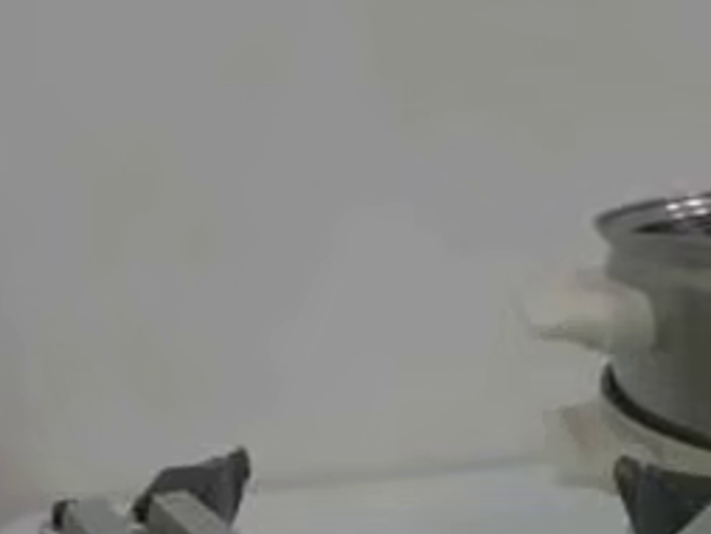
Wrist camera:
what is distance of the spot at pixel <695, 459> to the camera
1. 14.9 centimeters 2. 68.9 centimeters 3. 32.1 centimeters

3. 32.1 centimeters

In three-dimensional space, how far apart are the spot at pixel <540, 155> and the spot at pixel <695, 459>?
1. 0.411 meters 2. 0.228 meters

1. 0.411 meters

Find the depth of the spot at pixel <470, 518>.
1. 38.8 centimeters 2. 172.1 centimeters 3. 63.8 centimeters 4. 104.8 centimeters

3. 63.8 centimeters

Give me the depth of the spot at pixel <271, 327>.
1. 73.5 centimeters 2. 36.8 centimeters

1. 73.5 centimeters

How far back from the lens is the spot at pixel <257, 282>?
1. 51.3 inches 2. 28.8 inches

2. 28.8 inches

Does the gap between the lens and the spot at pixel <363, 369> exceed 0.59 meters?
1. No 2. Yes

2. Yes

